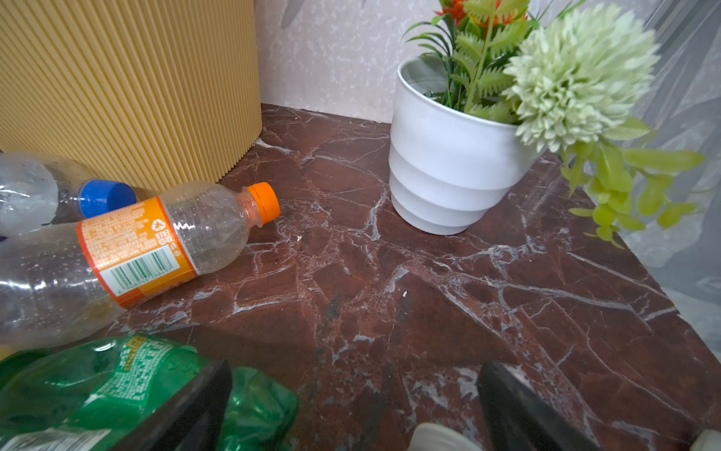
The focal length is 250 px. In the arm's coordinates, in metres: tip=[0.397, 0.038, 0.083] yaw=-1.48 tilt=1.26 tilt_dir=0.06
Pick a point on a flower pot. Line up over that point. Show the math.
Flower pot: pixel (459, 158)
Spot straight below the gripper: (336, 418)
Offset right in the picture: about 0.074 m
Offset up in the picture: about 0.123 m
Picture right, in the arm's axes = (cos(yaw), sin(yaw)) = (cos(-1.48), sin(-1.48)) = (0.091, -0.996)
Picture up, in the arm's axes = (-sin(yaw), cos(yaw)) = (0.996, 0.091)
Move = offset right * picture right + offset up * picture up = 0.074 * (0.091, -0.996) + 0.123 * (0.996, 0.091) = (0.129, -0.063) m
Target = tip + move = (0.397, 0.038) + (0.129, -0.063) = (0.526, -0.025) m
Distance to move = sqrt(0.129^2 + (-0.063)^2) = 0.144 m
Already lined up (within 0.02 m)? 0.144 >= 0.02, so no
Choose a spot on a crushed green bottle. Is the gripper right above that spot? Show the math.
Crushed green bottle: pixel (79, 395)
Spot straight below the gripper: (336, 418)
Offset right in the picture: about -0.122 m
Offset up in the picture: about 0.002 m
Picture right, in the arm's axes = (cos(yaw), sin(yaw)) = (cos(-1.48), sin(-1.48)) = (0.091, -0.996)
Picture up, in the arm's axes = (-sin(yaw), cos(yaw)) = (0.996, 0.091)
Move = offset right * picture right + offset up * picture up = -0.122 * (0.091, -0.996) + 0.002 * (0.996, 0.091) = (-0.009, 0.122) m
Target = tip + move = (0.397, 0.038) + (-0.009, 0.122) = (0.388, 0.160) m
Distance to move = sqrt((-0.009)^2 + 0.122^2) = 0.122 m
Lined up (within 0.02 m)? 0.122 >= 0.02, so no
